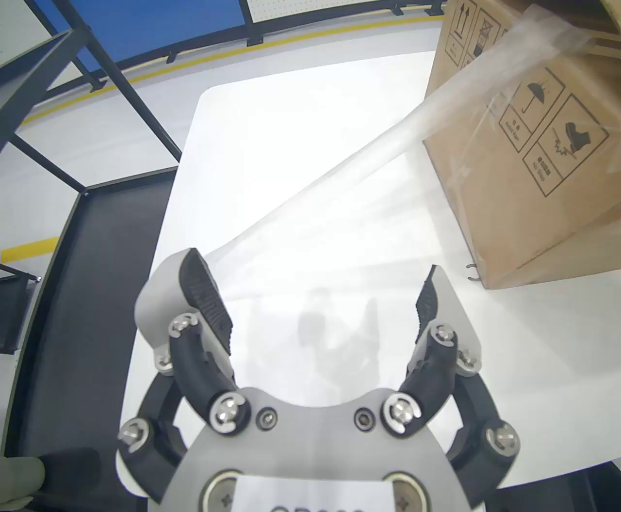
Q1. Compared to the point at (179, 299), how much farther from the lens is the point at (275, 227)?
1) 1.61 meters
2) 0.20 meters
3) 0.80 meters
4) 0.40 meters
A1. 2)

Q2. Depth check: which is nearer the camera, the point at (468, 186) or the point at (412, 161)?
1) the point at (412, 161)
2) the point at (468, 186)
A2. 2)

Q3. Which is farther from the spot the photo was taken from, the point at (522, 245) or the point at (297, 228)?
1) the point at (522, 245)
2) the point at (297, 228)
A3. 2)

Q4. Give me the range from the camera to the point at (544, 301).
1) 0.11 meters
2) 0.20 meters
A4. 2)

Q5. The point at (522, 245) is how far from the point at (179, 299)?
1) 0.21 meters
2) 0.43 meters
3) 0.11 meters
A5. 1)

Q6. What is the Euclidean distance between the point at (412, 161) and the point at (468, 186)?
1) 0.10 meters
2) 0.21 meters
A6. 1)

